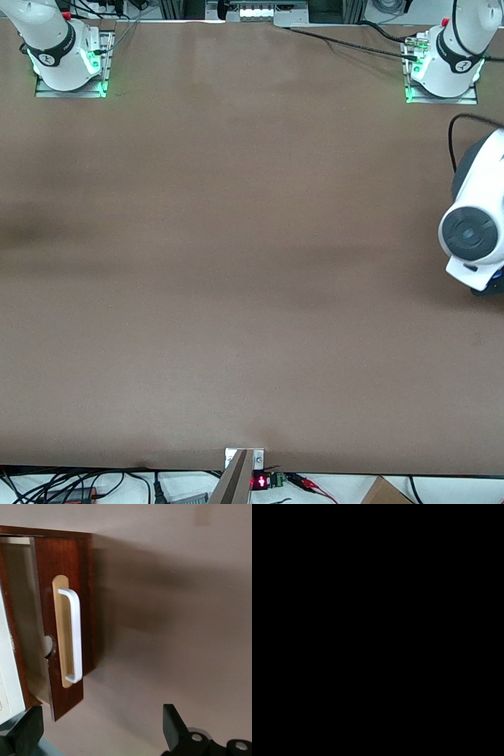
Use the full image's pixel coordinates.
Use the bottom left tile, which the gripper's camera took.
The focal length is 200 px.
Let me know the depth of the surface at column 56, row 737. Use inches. 35 inches
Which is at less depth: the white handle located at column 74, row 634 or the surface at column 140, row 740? The white handle located at column 74, row 634
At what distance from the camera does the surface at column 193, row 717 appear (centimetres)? 43 centimetres
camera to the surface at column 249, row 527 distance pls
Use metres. 0.28 metres
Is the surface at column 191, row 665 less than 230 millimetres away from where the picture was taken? No
